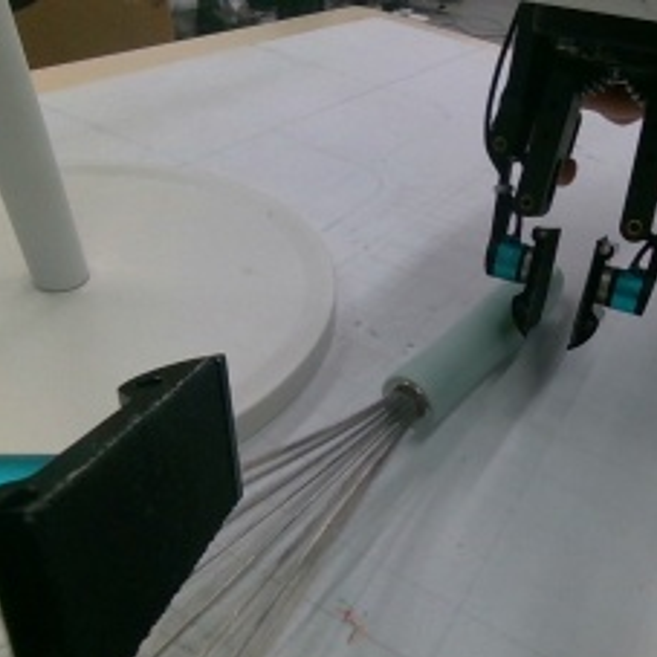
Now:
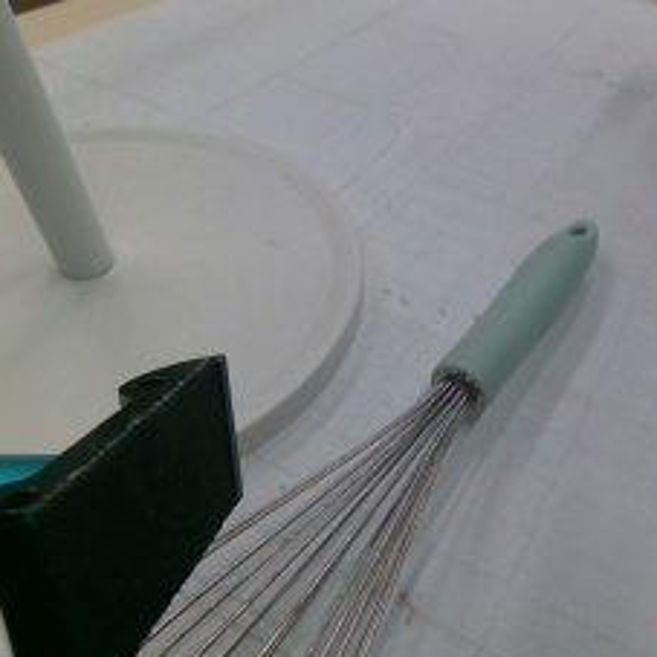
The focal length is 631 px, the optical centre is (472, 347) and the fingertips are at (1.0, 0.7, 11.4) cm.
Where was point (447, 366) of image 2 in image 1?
[398, 377]
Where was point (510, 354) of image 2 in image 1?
[466, 378]
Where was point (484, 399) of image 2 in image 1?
[433, 415]
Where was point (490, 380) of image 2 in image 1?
[442, 399]
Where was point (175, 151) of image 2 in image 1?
[164, 187]
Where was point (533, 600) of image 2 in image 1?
[484, 624]
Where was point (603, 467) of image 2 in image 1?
[559, 494]
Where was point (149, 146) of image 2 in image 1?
[139, 181]
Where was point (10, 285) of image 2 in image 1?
out of view
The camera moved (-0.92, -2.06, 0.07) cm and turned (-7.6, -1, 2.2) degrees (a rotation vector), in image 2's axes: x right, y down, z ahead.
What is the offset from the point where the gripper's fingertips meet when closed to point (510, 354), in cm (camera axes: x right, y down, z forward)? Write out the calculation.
In image 1: (466, 378)
Lens distortion: small
Corrected for the turn = (466, 378) rotated by (7.6, 1, -2.2) degrees = (477, 294)
Disparity in y = 294 - 354 = -60 px
Pixels from centre = 294 - 347 = -53 px
Depth = (focal length * move down - pixels from centre * move ahead) / disparity = (631 * (-2.06) - (-53) * 0.07) / (-60) = (-1299.86 - (-3.71)) / (-60) = -1296.15 / (-60) = 21.6 cm
Right of the camera = (x - centre x) * depth / focal length = (510 - 472) * 21.6 / 631 = 1.3 cm
Down from the camera = (y - centre y) * depth / focal length = (354 - 347) * 21.6 / 631 = 0.2 cm
Offset = (right, down, depth) - fingertips = (1.3, 0.2, 21.6) - (1.0, 0.7, 11.4) = (0.3, -0.5, 10.2) cm
If I closed now, would that point be between the fingertips? no
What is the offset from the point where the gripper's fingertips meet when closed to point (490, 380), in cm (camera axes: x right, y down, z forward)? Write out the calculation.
In image 1: (442, 399)
Lens distortion: small
Corrected for the turn = (442, 399) rotated by (7.6, 1, -2.2) degrees = (454, 316)
Disparity in y = 316 - 380 = -64 px
Pixels from centre = 316 - 347 = -31 px
Depth = (focal length * move down - pixels from centre * move ahead) / disparity = (631 * (-2.06) - (-31) * 0.07) / (-64) = (-1299.86 - (-2.17)) / (-64) = -1297.69 / (-64) = 20.3 cm
Right of the camera = (x - centre x) * depth / focal length = (490 - 472) * 20.3 / 631 = 0.6 cm
Down from the camera = (y - centre y) * depth / focal length = (380 - 347) * 20.3 / 631 = 1.1 cm
Offset = (right, down, depth) - fingertips = (0.6, 1.1, 20.3) - (1.0, 0.7, 11.4) = (-0.4, 0.4, 8.9) cm
If I closed now, would that point be between the fingertips? no
